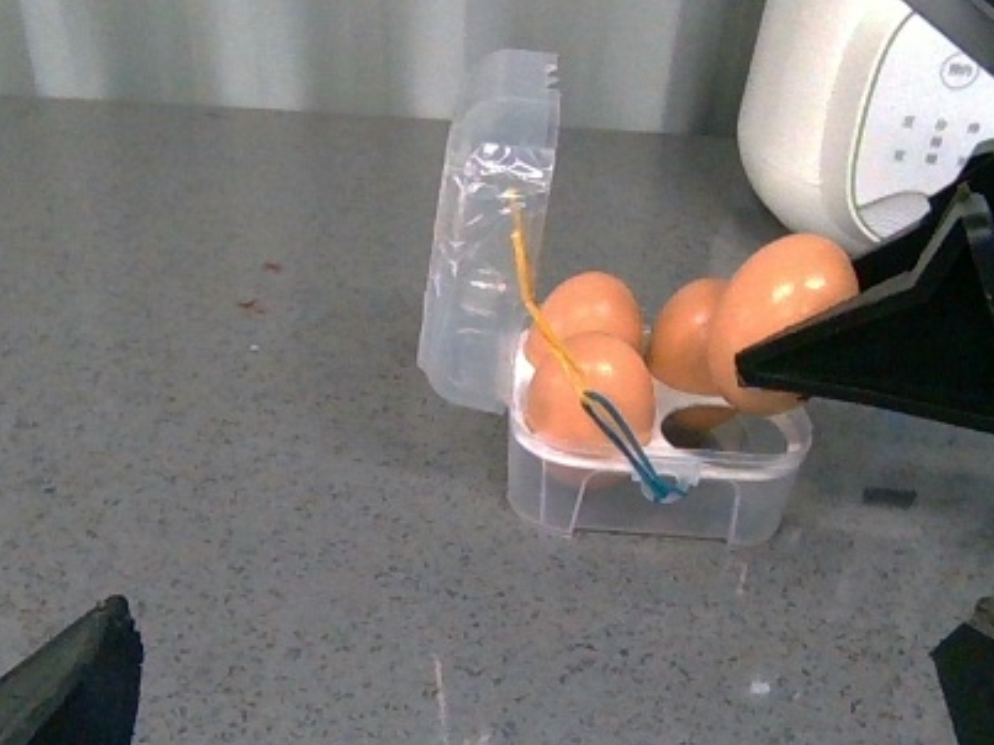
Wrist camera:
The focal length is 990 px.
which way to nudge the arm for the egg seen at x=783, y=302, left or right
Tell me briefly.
Right.
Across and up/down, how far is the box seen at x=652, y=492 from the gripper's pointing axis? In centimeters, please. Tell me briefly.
Shift 5.3 cm to the right and 9.9 cm down.
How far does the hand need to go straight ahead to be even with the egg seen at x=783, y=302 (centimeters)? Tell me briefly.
Still 19.2 cm.
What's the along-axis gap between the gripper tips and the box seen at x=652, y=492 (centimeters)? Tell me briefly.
About 17.4 cm along the axis.
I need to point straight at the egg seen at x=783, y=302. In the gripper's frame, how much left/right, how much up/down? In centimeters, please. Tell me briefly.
It's 8.9 cm to the right and 4.4 cm down.
